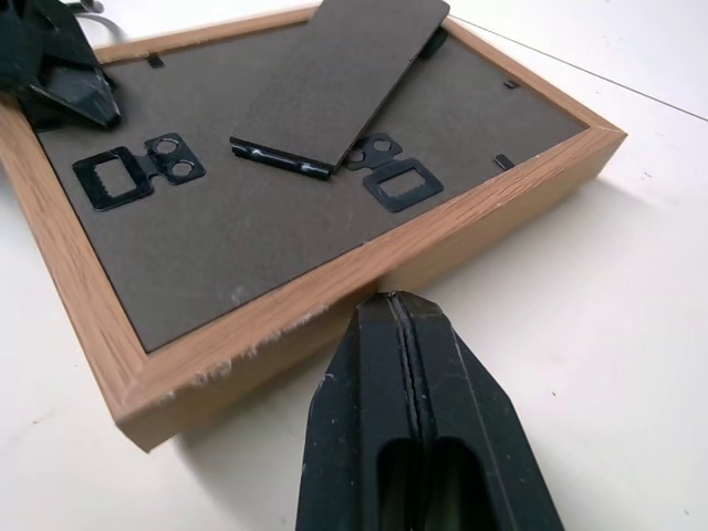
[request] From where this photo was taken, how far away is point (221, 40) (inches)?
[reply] 6.7 inches
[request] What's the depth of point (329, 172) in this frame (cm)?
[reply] 12.0 centimetres
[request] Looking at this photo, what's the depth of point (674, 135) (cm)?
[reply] 20.4 centimetres
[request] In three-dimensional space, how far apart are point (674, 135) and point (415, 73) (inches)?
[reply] 5.3 inches
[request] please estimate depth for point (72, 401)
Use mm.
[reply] 111 millimetres
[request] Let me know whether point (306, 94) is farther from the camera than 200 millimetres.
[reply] no
